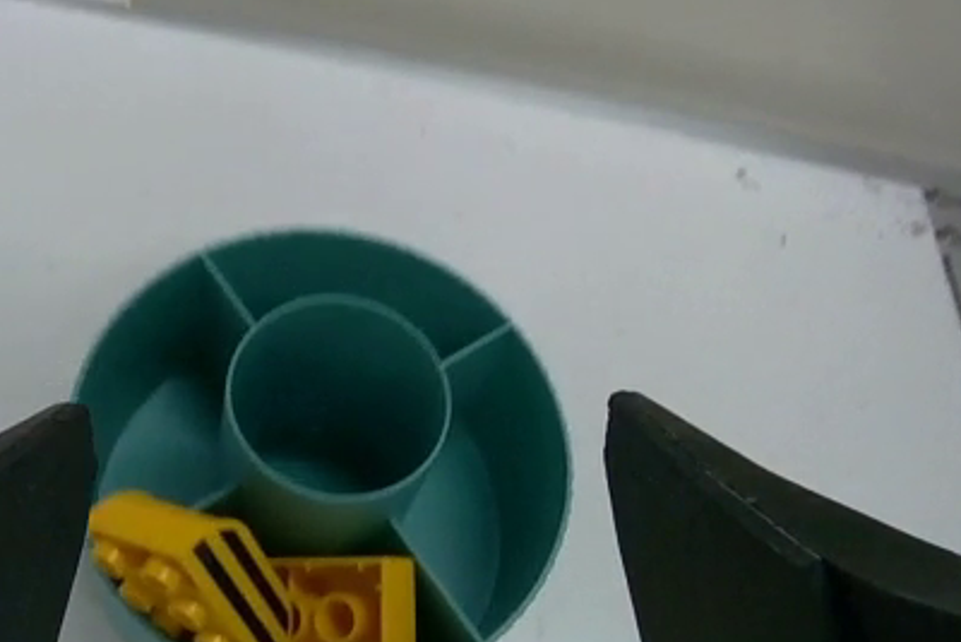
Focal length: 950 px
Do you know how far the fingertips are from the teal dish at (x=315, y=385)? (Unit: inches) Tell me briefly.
The teal dish is 6.3 inches away.
